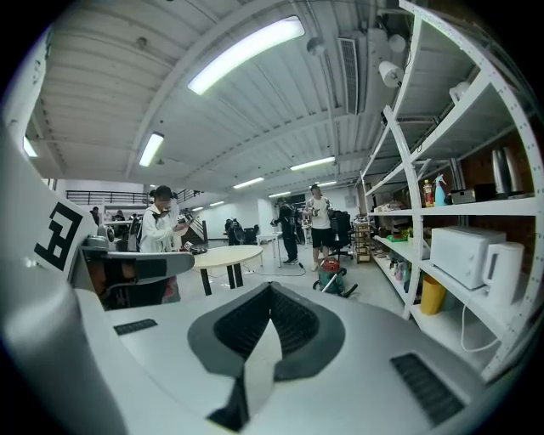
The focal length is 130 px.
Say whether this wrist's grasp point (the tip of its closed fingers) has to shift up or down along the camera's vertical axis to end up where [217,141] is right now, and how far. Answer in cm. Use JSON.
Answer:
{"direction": "up", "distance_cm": 173.9}

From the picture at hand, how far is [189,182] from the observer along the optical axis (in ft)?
12.75

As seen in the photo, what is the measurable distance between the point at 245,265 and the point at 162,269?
3.26 m

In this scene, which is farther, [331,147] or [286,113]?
[331,147]

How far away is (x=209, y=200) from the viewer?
5.22m

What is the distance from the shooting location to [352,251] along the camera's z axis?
295.8 centimetres

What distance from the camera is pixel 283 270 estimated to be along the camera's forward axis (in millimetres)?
2576

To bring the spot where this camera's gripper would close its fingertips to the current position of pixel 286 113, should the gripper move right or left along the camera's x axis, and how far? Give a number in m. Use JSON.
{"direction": "right", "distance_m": 0.252}

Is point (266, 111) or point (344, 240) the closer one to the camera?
point (266, 111)

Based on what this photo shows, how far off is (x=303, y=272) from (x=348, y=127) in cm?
311.6

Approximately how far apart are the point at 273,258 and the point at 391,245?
283.5 centimetres

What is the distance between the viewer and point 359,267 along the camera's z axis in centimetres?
208.3

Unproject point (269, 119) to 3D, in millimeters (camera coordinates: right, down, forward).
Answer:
(-32, -1824, 1939)

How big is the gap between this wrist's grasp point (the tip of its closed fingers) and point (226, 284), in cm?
244.5

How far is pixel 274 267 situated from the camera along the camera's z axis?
2.84 meters

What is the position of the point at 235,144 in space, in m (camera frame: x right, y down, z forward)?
(-0.794, -1.713, 2.562)

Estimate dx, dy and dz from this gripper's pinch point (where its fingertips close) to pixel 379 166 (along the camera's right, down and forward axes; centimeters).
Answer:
(193.8, -104.0, 170.6)

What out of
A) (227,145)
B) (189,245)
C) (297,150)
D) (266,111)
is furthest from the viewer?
(297,150)

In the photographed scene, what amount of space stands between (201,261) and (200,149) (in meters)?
2.60

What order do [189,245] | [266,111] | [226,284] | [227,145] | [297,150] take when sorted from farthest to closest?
[297,150], [227,145], [226,284], [266,111], [189,245]

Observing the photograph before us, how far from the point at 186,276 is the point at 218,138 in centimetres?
308.3

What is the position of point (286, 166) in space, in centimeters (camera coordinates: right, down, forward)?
(46.9, -180.6, 402.6)

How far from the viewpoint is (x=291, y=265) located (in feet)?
9.30

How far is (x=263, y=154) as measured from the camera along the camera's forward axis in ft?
10.24

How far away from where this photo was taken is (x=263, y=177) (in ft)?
12.71

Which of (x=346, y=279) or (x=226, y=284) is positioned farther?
(x=226, y=284)

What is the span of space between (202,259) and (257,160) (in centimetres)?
309.3
